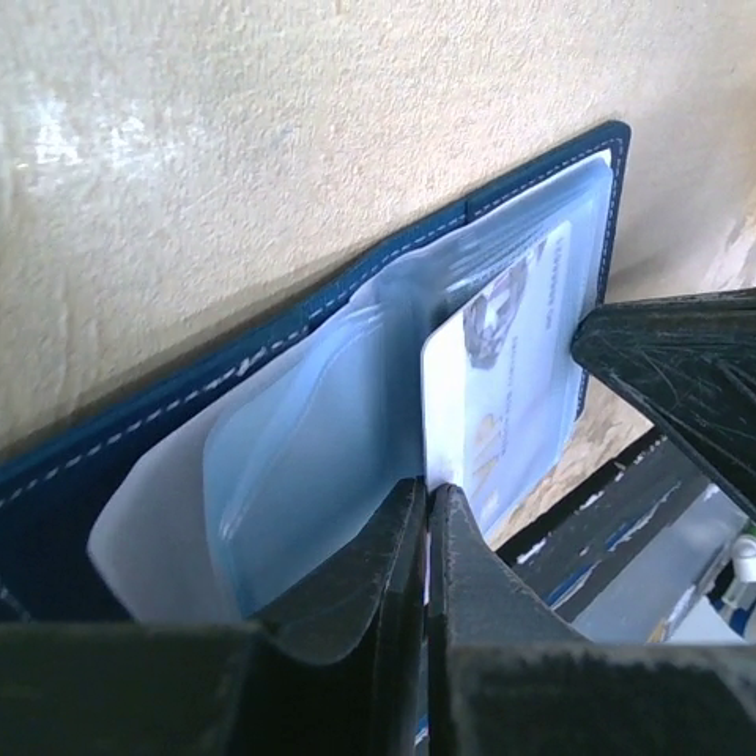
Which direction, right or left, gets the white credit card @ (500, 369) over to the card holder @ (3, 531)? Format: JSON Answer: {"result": "left"}
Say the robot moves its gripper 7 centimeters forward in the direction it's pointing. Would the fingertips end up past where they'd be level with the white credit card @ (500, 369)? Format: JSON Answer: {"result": true}
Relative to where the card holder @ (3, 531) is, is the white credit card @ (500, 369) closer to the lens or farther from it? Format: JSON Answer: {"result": "farther"}
